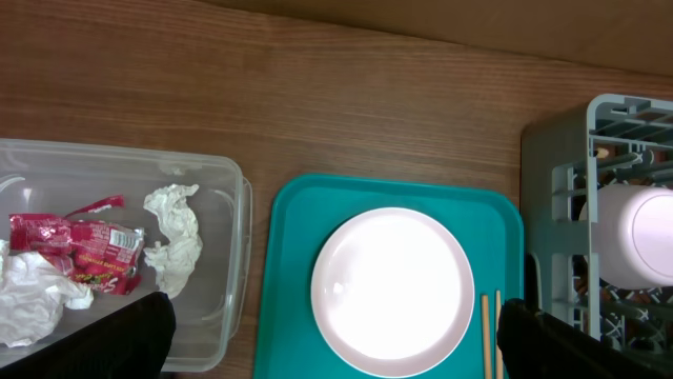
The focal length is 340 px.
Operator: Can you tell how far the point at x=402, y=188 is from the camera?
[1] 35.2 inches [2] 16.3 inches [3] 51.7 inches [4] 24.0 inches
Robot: 2
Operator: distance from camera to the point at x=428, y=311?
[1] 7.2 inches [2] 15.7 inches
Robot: 2
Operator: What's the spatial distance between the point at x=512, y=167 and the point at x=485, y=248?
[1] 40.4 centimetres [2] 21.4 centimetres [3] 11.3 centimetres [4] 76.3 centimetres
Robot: 3
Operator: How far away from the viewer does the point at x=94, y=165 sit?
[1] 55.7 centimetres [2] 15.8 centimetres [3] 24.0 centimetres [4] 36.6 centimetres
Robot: 4
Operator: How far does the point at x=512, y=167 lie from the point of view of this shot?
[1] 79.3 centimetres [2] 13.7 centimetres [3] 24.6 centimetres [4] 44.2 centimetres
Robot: 4
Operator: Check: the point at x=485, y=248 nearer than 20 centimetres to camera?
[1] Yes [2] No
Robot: 2
